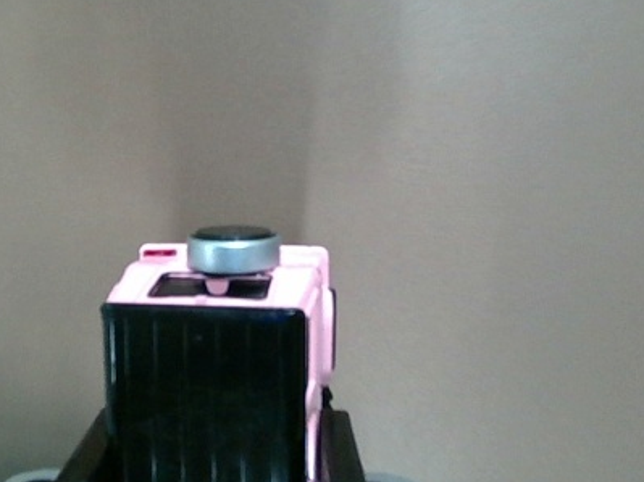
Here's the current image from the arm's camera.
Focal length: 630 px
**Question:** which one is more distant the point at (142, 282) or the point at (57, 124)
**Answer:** point at (57, 124)

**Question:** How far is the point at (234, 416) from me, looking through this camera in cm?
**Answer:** 12.7

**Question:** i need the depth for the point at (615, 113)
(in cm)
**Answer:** 25.3

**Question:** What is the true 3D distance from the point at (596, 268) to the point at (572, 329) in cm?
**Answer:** 2.7

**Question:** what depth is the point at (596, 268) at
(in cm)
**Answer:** 26.2

